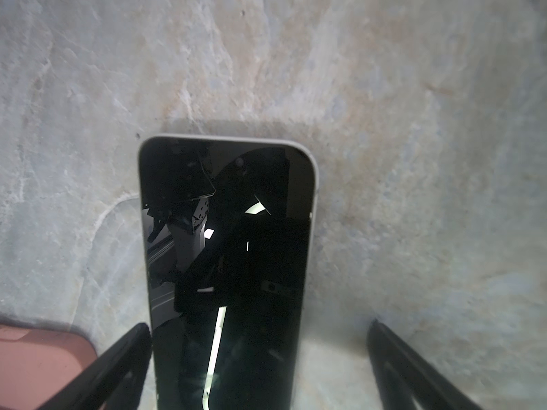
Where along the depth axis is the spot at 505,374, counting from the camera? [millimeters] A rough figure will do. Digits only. 95
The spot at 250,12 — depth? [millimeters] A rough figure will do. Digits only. 81
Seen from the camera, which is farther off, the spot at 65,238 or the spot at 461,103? spot at 65,238
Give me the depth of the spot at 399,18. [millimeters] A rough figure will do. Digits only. 75
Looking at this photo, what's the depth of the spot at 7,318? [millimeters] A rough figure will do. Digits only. 135
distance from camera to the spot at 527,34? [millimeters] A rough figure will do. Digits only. 72
